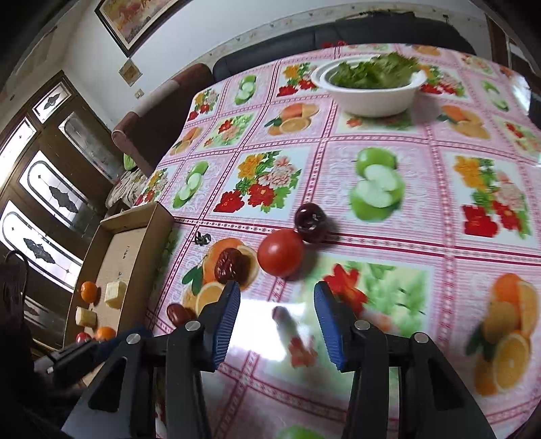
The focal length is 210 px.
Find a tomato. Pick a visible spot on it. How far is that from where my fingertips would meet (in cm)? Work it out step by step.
Where the fingertips would meet: at (277, 289), depth ≈ 12.9 cm
Tomato: at (280, 252), depth ≈ 13.7 cm
Ahead = object depth - fingertip depth = 13.7 - 12.9 = 0.8 cm
Right of the fingertips ≈ 0.2 cm
Down from the fingertips ≈ -2.3 cm
Total distance = √(ahead² + right² + down²) = √(0.8² + 0.2² + (-2.3)²) = 2.4 cm
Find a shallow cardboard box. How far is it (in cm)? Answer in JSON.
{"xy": [128, 242], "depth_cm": 26.8}
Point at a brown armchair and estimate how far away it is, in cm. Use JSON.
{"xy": [147, 131], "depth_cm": 101.0}
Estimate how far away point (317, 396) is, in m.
0.10
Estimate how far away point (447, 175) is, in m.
0.13
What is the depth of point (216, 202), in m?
0.23
